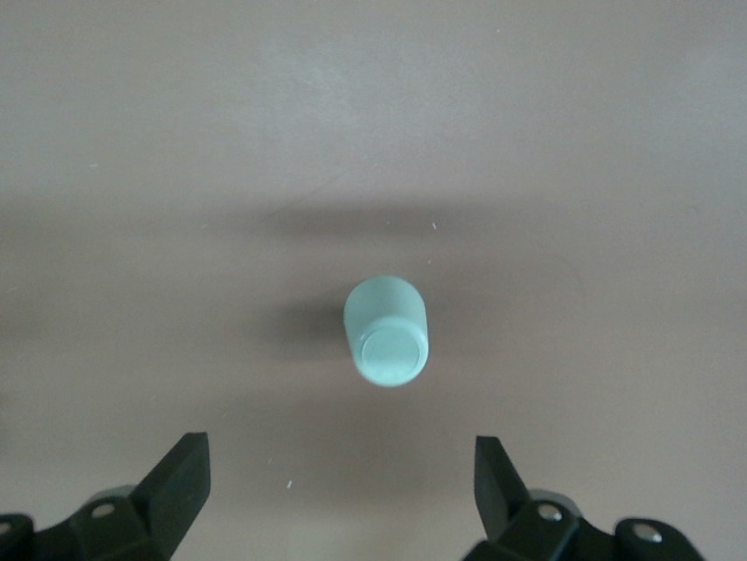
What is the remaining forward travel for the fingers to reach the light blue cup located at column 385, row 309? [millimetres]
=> 191 mm
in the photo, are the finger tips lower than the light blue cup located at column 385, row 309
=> Yes
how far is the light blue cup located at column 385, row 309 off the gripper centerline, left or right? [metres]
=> Right: 0.020 m
